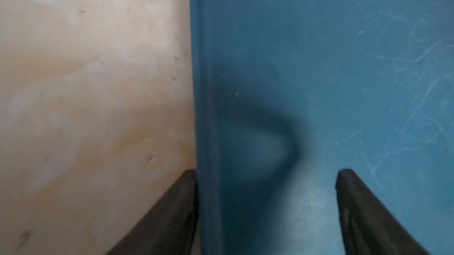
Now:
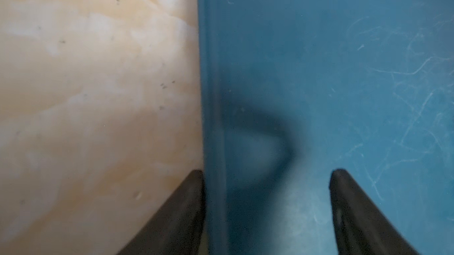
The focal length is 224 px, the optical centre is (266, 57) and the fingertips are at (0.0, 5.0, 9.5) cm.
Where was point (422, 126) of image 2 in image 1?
[425, 114]
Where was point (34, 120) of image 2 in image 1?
[57, 83]
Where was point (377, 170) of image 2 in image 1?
[377, 158]
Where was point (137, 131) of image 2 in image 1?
[151, 100]
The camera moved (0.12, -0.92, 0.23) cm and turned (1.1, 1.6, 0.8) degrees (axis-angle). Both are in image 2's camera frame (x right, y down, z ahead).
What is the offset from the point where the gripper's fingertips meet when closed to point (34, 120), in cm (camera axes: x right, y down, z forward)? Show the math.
Match in image 1: (57, 83)
Lens distortion: small, but non-square pixels can throw off triangulation
Depth by eye ≈ 8.2 cm
Right of the camera = (x - centre x) · depth / focal length = (34 - 266) · 8.2 / 224 = -8.5 cm
Down from the camera = (y - centre y) · depth / focal length = (120 - 57) · 8.2 / 224 = 2.3 cm
Offset = (right, down, depth) - fingertips = (-8.5, 2.3, 8.2) - (0.0, 5.0, 9.5) = (-8.5, -2.7, -1.3) cm
If I closed now, would that point be between the fingertips? no
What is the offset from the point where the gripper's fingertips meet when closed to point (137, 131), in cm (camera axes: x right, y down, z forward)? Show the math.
Match in image 1: (151, 100)
Lens distortion: small
Without the rotation = (151, 100) rotated by (-1.1, -1.6, -0.8) degrees = (143, 107)
Shift in y = 107 - 131 = -24 px
Pixels from centre = 107 - 57 = 50 px
Depth = (focal length · move down - pixels from centre · move ahead) / shift = (224 · (-0.92) - 50 · 0.23) / (-24) = (-206.08 - 11.5) / (-24) = -217.58 / (-24) = 9.1 cm
Right of the camera = (x - centre x) · depth / focal length = (137 - 266) · 9.1 / 224 = -5.2 cm
Down from the camera = (y - centre y) · depth / focal length = (131 - 57) · 9.1 / 224 = 3.0 cm
Offset = (right, down, depth) - fingertips = (-5.2, 3.0, 9.1) - (0.0, 5.0, 9.5) = (-5.2, -2.0, -0.4) cm
If I closed now, would that point be between the fingertips? no
